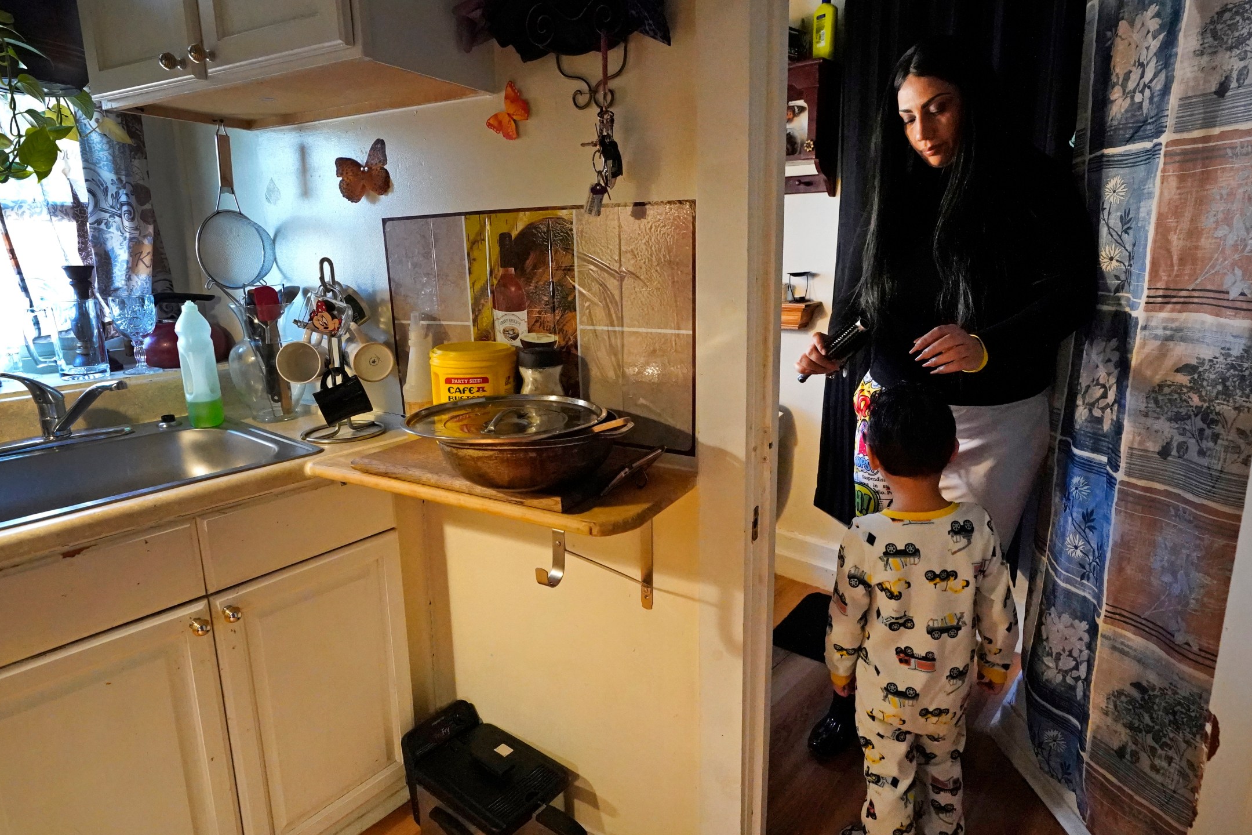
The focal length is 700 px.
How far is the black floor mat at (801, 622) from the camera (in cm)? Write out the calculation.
Edge pixels: (818, 592), (818, 661)
Actual size ≈ 22.7 cm
Size in the image = 661 − 592 = 69 px
Depth = focal length × actual size / size in the image = 700 × 22.7 / 69 = 230.3 cm
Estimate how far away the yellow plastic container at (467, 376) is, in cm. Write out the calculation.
Edge pixels: (430, 372), (515, 372)
Actual size ≈ 15.3 cm
Size in the image = 515 − 430 = 85 px
Depth = focal length × actual size / size in the image = 700 × 15.3 / 85 = 126.0 cm
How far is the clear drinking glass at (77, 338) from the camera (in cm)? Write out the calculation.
Edge pixels: (73, 300), (84, 376)
Actual size ≈ 17.6 cm
Size in the image = √((84 − 73)² + (376 − 300)²) = 77 px
Depth = focal length × actual size / size in the image = 700 × 17.6 / 77 = 160.0 cm
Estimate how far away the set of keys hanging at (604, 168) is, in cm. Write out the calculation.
Edge pixels: (604, 107), (597, 215)
Actual size ≈ 17.3 cm
Size in the image = √((604 − 597)² + (215 − 107)²) = 108 px
Depth = focal length × actual size / size in the image = 700 × 17.3 / 108 = 112.1 cm
